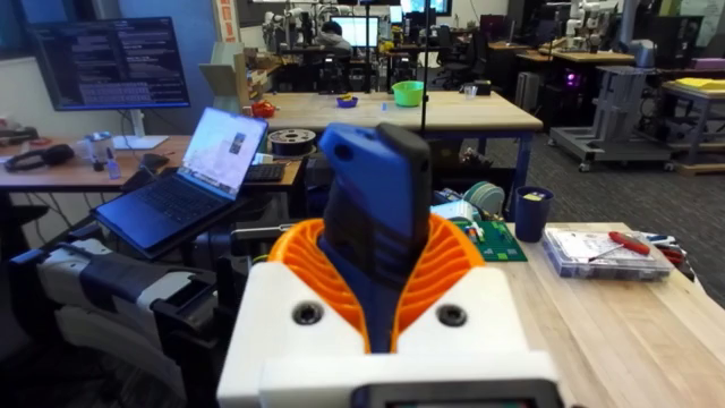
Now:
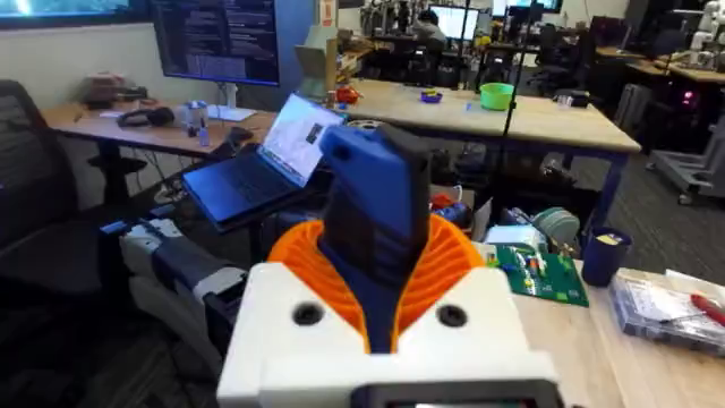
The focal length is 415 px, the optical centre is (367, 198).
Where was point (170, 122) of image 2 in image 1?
[70, 160]
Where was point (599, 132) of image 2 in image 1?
[505, 114]
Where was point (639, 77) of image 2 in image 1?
[528, 65]
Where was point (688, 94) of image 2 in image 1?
[570, 76]
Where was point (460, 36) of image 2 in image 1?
[365, 43]
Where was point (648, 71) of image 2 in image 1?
[535, 59]
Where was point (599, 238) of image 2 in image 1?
[525, 197]
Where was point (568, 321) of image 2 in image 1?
[512, 276]
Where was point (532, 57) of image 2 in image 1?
[434, 56]
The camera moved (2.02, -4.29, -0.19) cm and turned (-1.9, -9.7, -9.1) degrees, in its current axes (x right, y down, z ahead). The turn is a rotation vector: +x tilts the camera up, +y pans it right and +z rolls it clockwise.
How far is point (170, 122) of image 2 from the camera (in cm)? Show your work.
Match in image 1: (70, 160)
Lens distortion: small
Without the rotation = (70, 160) rotated by (1.9, 9.7, 9.1) degrees = (174, 113)
Parallax in y = 113 - 122 = -9 px, too small to triangulate
Estimated depth ~ 190.7 cm
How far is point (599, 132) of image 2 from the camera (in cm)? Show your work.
Match in image 1: (505, 114)
Lens distortion: small
Without the rotation = (505, 114) rotated by (1.9, 9.7, 9.1) degrees = (604, 123)
Parallax in y = 123 - 132 = -9 px, too small to triangulate
Estimated depth ~ 214.9 cm
